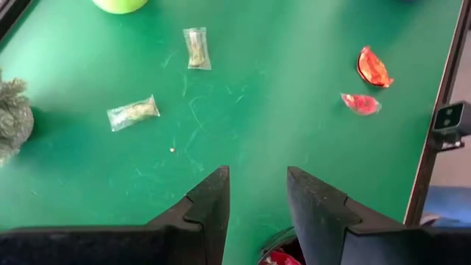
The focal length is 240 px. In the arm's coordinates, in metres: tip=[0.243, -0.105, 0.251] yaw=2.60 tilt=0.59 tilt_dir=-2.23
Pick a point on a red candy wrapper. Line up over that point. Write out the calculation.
Red candy wrapper: pixel (370, 65)
Spot straight below the gripper: (232, 187)
Offset right in the picture ≈ 0.229 m
Offset up in the picture ≈ 0.197 m
Picture right, in the arm's axes = (cos(yaw), sin(yaw)) = (cos(2.60), sin(2.60)) = (-0.857, 0.516)
Picture up, in the arm's axes = (-sin(yaw), cos(yaw)) = (-0.516, -0.857)
Move = offset right × picture right + offset up × picture up = 0.229 × (-0.857, 0.516) + 0.197 × (-0.516, -0.857) = (-0.298, -0.051) m
Target = tip + move = (0.243, -0.105) + (-0.298, -0.051) = (-0.055, -0.156) m
Length of the move = √((-0.298)² + (-0.051)²) = 0.302 m
Lined up before the move (within 0.02 m)? 0.302 ≥ 0.02, so no
